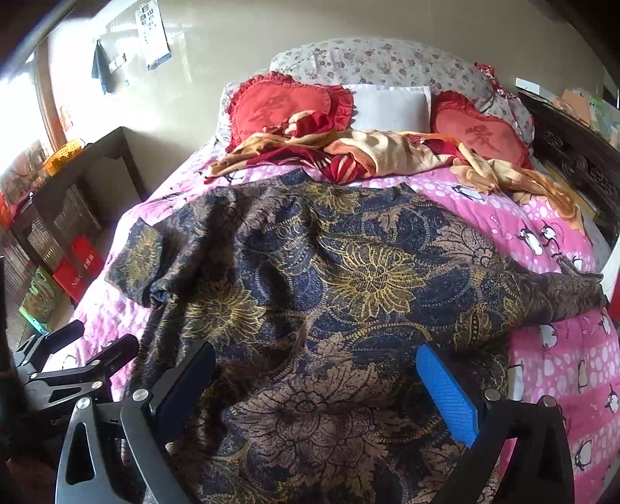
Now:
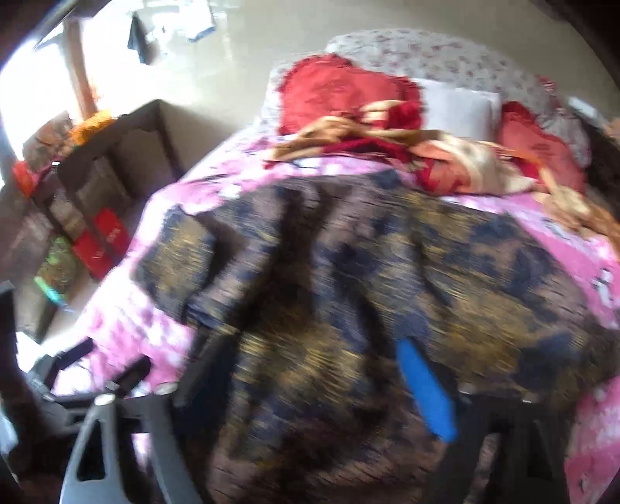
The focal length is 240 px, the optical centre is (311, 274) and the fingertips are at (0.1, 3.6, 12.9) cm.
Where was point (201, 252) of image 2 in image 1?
[156, 250]
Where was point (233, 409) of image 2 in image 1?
[180, 361]
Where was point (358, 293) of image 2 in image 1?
[268, 265]
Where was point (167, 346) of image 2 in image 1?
[135, 325]
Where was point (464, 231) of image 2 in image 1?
[355, 205]
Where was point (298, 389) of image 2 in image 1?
[222, 336]
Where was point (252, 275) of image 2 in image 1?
[188, 258]
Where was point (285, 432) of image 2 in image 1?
[212, 369]
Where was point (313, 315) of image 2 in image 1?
[235, 284]
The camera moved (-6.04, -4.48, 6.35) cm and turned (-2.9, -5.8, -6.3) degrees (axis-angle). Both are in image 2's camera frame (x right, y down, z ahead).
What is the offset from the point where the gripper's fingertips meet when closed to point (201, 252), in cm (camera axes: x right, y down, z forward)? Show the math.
Same point in image 1: (156, 250)
Lens distortion: too large to triangulate
Depth by eye ≈ 21.9 cm
Right of the camera ≈ -10.9 cm
Down from the camera ≈ -2.2 cm
From the fingertips = (right, down, depth) - fingertips = (-10.9, -2.2, 21.9) - (0.1, 3.6, 12.9) = (-11.0, -5.8, 9.0) cm
Between the fingers? no
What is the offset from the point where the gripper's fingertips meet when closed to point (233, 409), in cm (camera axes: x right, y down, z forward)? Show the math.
Same point in image 1: (180, 361)
Lens distortion: too large to triangulate
Depth by eye ≈ 16.0 cm
Right of the camera ≈ -6.1 cm
Down from the camera ≈ 10.6 cm
From the fingertips = (right, down, depth) - fingertips = (-6.1, 10.6, 16.0) - (0.1, 3.6, 12.9) = (-6.2, 7.0, 3.1) cm
Between the fingers? no
